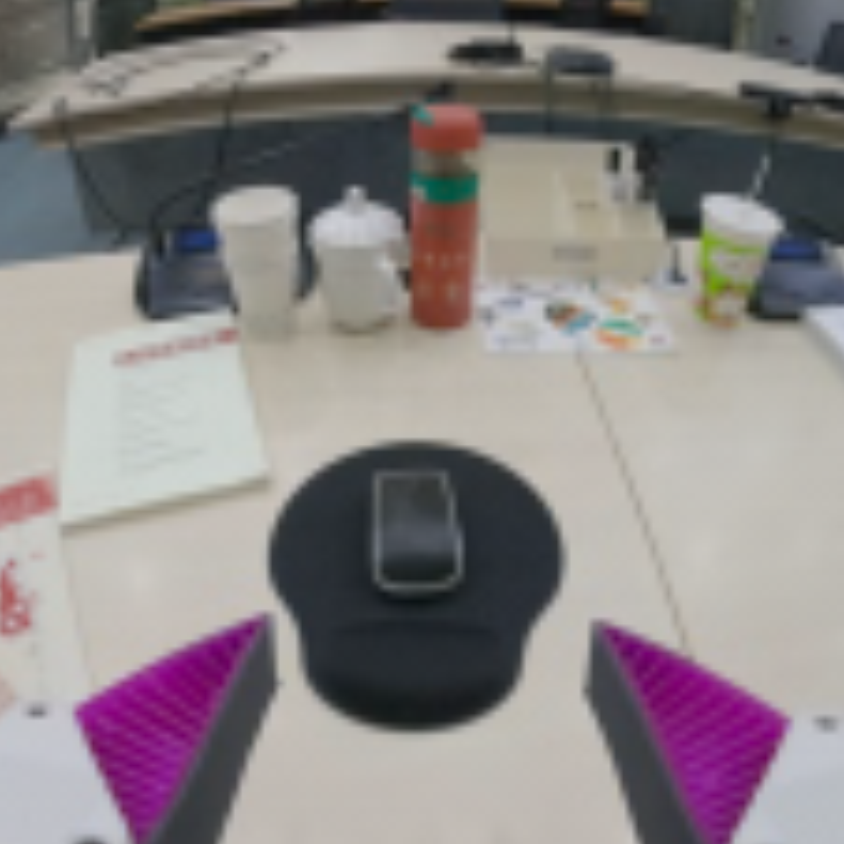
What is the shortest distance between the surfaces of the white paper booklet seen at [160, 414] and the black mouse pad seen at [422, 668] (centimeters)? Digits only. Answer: 3.5
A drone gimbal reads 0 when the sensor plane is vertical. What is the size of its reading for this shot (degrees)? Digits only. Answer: 43
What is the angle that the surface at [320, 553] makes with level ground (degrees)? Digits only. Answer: 1
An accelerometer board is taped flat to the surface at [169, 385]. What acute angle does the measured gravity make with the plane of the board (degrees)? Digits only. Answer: 90
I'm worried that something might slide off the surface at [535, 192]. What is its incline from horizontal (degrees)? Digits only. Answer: 37
